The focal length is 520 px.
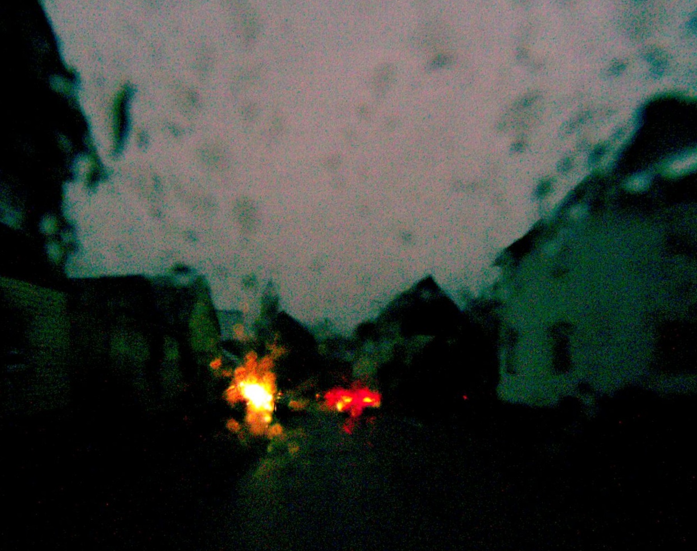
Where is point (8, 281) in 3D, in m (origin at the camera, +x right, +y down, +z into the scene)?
(-6.52, 0.07, 9.63)

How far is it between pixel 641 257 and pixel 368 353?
36576 millimetres

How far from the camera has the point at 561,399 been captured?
45.4 feet

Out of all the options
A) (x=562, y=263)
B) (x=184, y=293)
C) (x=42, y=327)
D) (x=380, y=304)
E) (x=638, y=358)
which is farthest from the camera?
(x=380, y=304)

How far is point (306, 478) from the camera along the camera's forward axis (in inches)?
373

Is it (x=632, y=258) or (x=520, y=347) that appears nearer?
(x=632, y=258)

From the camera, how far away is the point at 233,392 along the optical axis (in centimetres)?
3840

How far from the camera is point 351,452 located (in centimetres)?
1411

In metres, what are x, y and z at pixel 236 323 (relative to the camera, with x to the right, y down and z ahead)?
(-11.32, 4.72, 51.53)

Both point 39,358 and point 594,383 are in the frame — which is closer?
point 39,358

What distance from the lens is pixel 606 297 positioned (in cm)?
1273

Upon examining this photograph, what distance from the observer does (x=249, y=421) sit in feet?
85.2

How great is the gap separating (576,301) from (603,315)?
39.1 inches

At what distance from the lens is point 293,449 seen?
1426 cm

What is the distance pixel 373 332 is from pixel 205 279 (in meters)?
21.7

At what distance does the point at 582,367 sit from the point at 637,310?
1.67 metres

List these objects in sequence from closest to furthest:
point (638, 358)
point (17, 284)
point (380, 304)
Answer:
1. point (17, 284)
2. point (638, 358)
3. point (380, 304)

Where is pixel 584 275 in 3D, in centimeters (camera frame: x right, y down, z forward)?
(556, 8, 1326)

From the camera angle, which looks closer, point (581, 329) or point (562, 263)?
point (581, 329)

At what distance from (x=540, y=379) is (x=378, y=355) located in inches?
1068

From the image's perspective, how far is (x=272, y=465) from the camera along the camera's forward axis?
10.9 meters

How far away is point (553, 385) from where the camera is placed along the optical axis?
14.4 m

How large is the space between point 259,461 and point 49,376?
5113 millimetres
